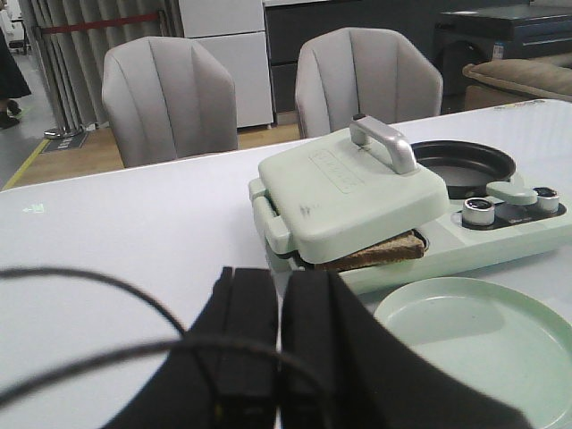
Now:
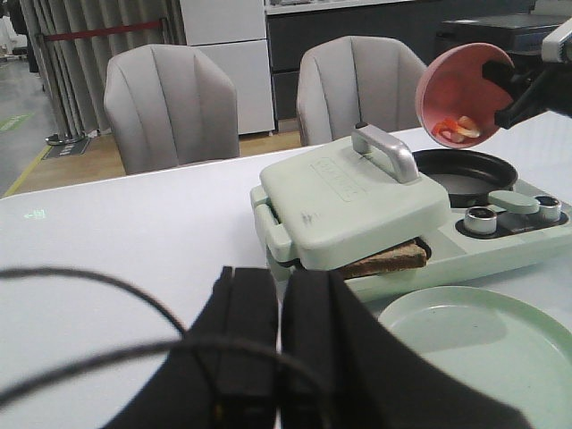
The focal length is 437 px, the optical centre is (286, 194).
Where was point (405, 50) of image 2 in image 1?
[404, 42]
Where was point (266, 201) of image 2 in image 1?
[265, 193]
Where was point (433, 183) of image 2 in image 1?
[432, 175]
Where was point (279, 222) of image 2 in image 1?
[277, 214]
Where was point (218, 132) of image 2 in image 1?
[216, 125]
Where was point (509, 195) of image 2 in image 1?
[508, 186]
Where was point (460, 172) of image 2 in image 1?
[459, 164]
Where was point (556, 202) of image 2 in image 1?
[554, 193]
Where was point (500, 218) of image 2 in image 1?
[498, 209]
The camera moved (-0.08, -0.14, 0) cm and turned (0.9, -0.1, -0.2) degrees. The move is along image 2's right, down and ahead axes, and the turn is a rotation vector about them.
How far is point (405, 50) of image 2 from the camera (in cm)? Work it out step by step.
Same point in image 1: (404, 42)
Lens distortion: small
Corrected for the turn = (404, 42) rotated by (-0.9, 0.1, 0.2) degrees = (405, 50)
Shift in x = 405 − 405 = 0 px, too small to triangulate
Depth by eye ≈ 143.7 cm
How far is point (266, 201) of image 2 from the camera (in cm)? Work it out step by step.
Same point in image 1: (265, 193)
Lens distortion: small
Corrected for the turn = (265, 193) rotated by (-0.9, 0.1, 0.2) degrees = (266, 200)
Shift in y = 200 − 201 = -1 px, too small to triangulate
Depth by eye ≈ 56.8 cm
